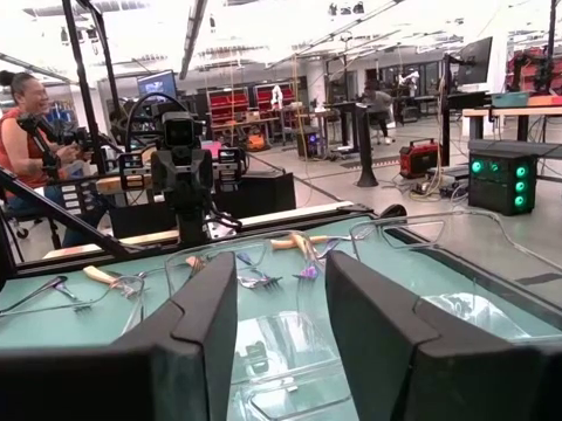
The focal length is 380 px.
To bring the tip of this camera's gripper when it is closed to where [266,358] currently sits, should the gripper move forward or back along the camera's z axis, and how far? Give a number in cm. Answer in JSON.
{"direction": "forward", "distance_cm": 29.4}

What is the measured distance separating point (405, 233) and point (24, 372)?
0.708 metres

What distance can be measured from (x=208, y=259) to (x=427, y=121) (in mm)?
5403

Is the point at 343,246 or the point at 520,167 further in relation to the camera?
the point at 520,167

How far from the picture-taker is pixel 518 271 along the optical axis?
0.534m

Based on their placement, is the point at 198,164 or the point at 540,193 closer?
the point at 198,164

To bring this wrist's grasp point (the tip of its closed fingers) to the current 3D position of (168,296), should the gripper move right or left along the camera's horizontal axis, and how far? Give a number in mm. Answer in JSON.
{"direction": "left", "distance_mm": 169}

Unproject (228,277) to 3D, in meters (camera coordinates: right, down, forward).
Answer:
(-0.012, 0.015, 0.088)

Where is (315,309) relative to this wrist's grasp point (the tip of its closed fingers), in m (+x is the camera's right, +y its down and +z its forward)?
(0.041, 0.107, 0.386)

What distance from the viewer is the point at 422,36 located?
17.018 ft

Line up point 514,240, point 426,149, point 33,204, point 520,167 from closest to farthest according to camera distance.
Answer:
point 33,204, point 514,240, point 520,167, point 426,149

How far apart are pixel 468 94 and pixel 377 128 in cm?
174.8

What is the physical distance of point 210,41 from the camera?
463.8cm

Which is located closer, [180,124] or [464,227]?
[180,124]

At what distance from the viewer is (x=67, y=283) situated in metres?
0.646

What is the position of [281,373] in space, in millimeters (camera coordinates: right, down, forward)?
(0, 159, 379)

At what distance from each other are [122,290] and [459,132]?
15.190 feet

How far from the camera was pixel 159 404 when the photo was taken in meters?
0.041

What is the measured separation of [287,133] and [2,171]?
186.60 inches

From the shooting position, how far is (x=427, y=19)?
503.3 cm

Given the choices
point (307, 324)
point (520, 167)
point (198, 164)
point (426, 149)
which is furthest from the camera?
point (426, 149)

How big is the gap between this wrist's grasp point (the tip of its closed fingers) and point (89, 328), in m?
0.487

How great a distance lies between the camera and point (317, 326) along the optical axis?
45.5 centimetres

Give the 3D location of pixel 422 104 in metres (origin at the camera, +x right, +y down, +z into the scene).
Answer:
(1.845, -1.396, 5.243)

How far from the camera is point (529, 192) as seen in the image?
10.617 feet

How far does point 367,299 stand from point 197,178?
504mm

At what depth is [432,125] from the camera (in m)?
5.337
